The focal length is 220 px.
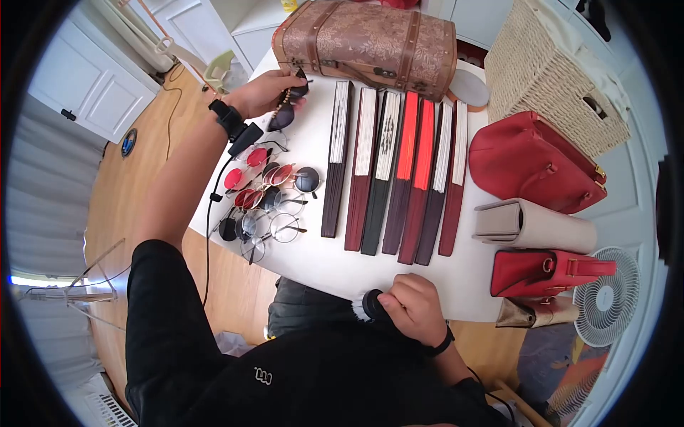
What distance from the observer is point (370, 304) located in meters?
0.31

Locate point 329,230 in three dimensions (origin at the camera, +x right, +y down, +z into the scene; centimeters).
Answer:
(-1.8, 3.3, 37.2)

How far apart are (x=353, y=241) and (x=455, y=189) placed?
0.21 meters

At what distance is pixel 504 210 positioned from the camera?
0.815 feet

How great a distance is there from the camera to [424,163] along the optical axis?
369 millimetres

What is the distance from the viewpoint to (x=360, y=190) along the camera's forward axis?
0.38m

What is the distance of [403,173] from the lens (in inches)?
14.69

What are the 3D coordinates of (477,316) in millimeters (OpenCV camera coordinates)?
(262, 201, 322)

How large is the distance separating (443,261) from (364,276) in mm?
143

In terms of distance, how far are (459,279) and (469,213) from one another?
0.413 ft

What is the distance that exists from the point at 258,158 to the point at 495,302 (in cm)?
56.2

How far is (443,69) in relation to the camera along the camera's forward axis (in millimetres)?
298

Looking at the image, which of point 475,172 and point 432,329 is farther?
point 475,172

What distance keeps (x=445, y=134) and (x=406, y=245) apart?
0.23 meters

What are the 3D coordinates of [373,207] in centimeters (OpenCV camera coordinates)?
(5.7, -0.6, 37.4)

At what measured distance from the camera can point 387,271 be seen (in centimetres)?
35.9

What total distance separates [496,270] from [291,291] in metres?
0.45

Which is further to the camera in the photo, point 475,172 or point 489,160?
point 475,172

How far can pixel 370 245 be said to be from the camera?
1.202 feet

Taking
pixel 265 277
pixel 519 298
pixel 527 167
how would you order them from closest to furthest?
pixel 527 167 < pixel 519 298 < pixel 265 277

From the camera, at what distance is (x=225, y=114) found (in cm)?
28.9

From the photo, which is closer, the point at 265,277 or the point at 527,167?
the point at 527,167

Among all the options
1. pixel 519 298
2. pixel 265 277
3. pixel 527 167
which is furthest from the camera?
pixel 265 277
